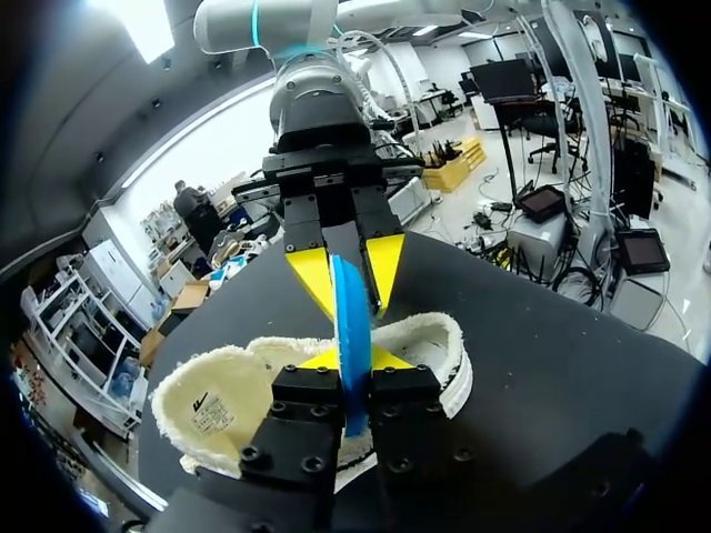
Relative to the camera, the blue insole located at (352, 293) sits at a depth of 84 mm.
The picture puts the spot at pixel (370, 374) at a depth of 85 mm.
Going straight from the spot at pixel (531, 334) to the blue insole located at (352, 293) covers 161 mm.
